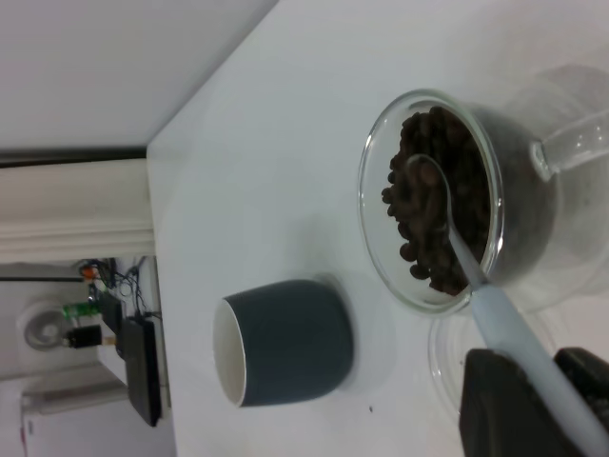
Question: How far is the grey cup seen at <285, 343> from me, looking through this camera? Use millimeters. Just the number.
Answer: 398

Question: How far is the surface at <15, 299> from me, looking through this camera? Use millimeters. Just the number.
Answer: 2789

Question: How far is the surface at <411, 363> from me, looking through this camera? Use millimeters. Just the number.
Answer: 367

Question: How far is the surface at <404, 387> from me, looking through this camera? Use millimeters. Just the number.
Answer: 376

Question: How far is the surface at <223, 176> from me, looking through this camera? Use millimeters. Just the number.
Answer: 656

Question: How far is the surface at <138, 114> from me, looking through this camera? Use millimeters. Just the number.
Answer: 806

